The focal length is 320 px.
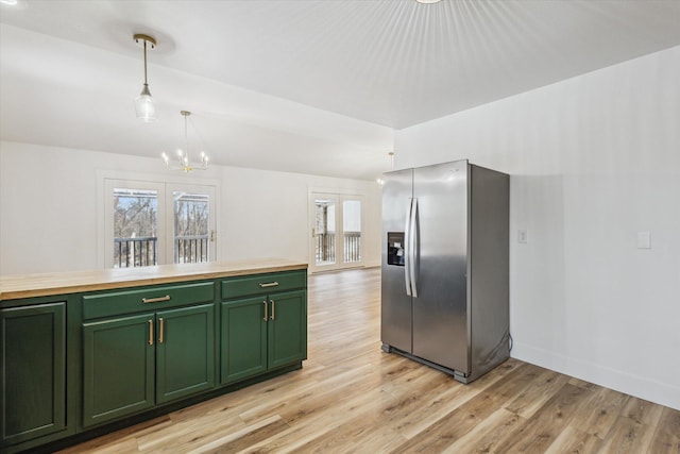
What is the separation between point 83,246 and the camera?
4961 millimetres

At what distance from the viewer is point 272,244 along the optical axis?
7082mm

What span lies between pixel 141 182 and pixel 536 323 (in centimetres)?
595

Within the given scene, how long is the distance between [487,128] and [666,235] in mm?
1693

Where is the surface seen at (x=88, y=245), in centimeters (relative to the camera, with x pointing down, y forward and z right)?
(28, 500, -390)

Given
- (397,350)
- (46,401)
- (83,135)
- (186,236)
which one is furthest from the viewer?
(186,236)

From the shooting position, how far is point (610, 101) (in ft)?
8.34

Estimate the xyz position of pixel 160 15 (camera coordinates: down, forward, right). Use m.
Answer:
(-1.27, 1.93, -1.07)

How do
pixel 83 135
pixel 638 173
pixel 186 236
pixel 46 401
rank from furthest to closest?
pixel 186 236 → pixel 83 135 → pixel 638 173 → pixel 46 401

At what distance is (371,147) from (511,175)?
3.26m

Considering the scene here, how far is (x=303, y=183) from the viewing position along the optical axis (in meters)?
7.57

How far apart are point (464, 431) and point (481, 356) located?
0.87 meters

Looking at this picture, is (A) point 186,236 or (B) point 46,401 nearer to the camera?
(B) point 46,401

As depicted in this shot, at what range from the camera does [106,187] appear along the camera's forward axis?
5137mm

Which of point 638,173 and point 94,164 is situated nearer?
point 638,173

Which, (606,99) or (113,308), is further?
(606,99)

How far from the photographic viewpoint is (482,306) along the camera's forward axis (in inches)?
108

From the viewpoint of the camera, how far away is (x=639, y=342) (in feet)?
7.89

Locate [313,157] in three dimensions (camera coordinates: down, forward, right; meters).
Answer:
(-1.39, 6.47, -0.52)

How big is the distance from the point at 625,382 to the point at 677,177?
5.11 ft

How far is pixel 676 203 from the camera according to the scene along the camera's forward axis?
7.38ft

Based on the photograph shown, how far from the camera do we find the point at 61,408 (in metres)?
1.78

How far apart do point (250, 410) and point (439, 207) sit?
2120 millimetres
